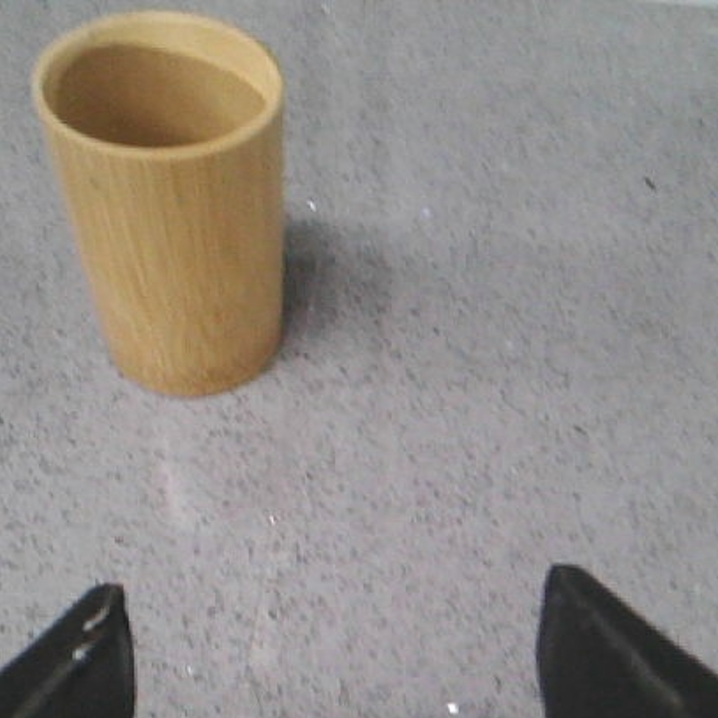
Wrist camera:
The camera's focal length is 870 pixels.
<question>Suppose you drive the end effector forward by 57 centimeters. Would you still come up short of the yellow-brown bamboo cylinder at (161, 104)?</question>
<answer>no</answer>
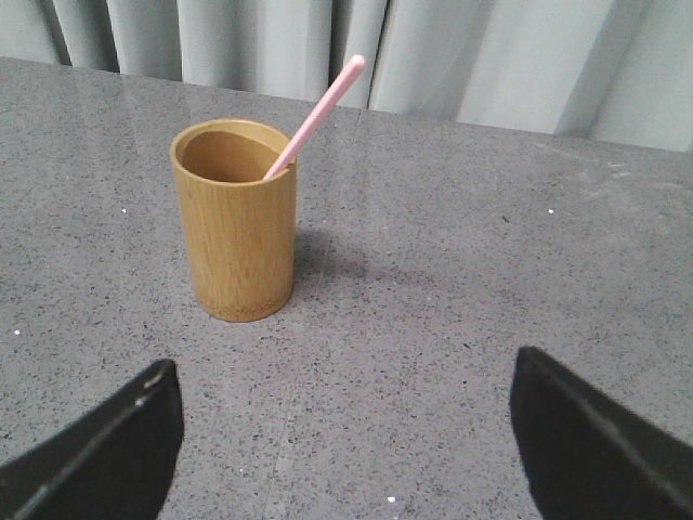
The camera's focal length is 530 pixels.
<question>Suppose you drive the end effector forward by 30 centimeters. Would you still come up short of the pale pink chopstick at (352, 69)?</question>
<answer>no</answer>
